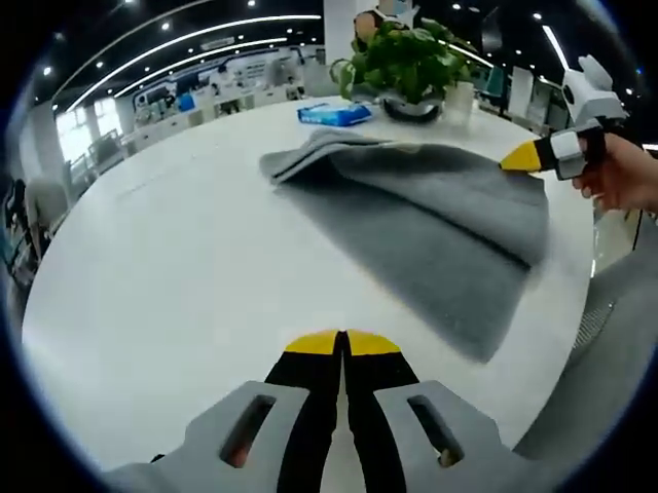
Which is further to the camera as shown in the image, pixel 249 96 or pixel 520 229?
pixel 249 96

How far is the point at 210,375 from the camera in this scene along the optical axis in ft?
0.32

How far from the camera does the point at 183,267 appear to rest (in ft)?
0.53

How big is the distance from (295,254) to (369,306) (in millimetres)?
72

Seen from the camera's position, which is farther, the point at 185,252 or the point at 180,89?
the point at 180,89

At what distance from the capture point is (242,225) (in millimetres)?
201

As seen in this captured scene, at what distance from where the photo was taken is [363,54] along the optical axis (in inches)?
16.23

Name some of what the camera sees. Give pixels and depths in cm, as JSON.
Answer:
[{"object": "blue packet", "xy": [334, 114], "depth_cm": 44.5}, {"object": "towel", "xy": [432, 220], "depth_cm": 19.6}, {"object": "leafy potted plant", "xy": [405, 65], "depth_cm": 35.4}, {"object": "table", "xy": [175, 266], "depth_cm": 16.1}]

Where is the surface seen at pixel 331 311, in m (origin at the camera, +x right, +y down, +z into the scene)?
(-0.004, 0.046, 0.135)

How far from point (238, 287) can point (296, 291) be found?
0.150ft

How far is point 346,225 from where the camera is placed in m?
0.19

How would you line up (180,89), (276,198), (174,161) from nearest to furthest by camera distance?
(276,198), (174,161), (180,89)

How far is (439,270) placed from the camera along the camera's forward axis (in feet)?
0.50

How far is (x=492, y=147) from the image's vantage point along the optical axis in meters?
0.42

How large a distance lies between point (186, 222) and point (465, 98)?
0.66m

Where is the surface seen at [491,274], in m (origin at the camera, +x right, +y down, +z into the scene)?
(0.126, 0.029, 0.145)

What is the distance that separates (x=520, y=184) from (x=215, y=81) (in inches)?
233.31

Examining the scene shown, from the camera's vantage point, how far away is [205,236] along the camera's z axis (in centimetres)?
19.1
